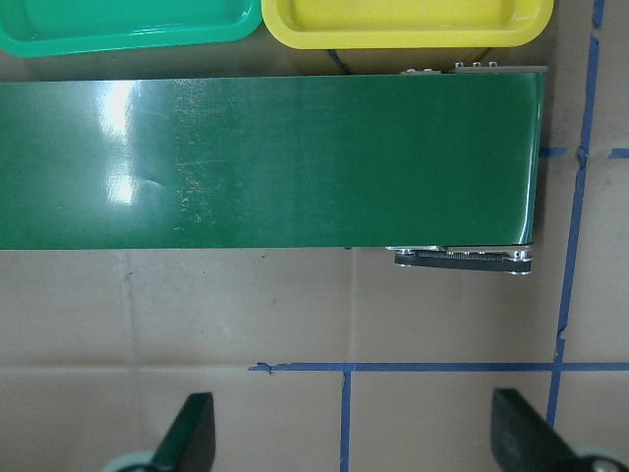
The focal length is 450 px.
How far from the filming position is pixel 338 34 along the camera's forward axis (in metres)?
0.416

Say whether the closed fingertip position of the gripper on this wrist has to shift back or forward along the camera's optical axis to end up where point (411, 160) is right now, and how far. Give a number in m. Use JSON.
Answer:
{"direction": "forward", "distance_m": 0.238}

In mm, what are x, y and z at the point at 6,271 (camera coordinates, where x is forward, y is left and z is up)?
(497, 345, -43)

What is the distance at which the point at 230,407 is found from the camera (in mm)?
530

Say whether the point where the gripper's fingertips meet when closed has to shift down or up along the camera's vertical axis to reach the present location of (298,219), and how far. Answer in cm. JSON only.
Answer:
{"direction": "up", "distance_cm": 7.2}

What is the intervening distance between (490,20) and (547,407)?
0.429 meters

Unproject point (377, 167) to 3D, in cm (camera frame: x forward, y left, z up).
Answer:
(39.9, -5.1, 5.7)

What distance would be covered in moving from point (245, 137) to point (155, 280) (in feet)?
0.675

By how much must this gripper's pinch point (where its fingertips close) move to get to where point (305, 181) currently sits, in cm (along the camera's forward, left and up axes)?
(24.2, 2.4, 10.6)

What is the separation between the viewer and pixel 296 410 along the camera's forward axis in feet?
1.738

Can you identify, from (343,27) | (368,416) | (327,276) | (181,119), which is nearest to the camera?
(181,119)

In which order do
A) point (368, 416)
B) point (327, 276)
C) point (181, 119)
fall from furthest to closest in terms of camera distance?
point (368, 416)
point (327, 276)
point (181, 119)

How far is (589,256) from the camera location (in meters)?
0.485

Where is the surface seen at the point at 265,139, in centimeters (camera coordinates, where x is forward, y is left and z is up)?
(39.4, 4.7, 8.1)

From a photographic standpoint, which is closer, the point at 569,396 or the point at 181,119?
the point at 181,119

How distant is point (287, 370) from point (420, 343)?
0.153m

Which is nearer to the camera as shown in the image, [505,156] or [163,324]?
[505,156]

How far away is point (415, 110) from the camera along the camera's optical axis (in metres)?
0.388

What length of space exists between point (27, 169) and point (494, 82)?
0.414 meters

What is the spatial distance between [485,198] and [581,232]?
15.4 centimetres

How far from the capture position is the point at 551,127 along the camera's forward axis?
1.499 ft

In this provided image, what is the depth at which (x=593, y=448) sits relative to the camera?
53.7cm

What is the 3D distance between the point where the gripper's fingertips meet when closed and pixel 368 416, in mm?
404

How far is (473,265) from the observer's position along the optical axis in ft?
1.405

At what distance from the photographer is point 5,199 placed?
1.334 ft

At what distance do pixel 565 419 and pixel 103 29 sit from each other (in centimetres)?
65.5

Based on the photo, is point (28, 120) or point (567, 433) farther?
point (567, 433)
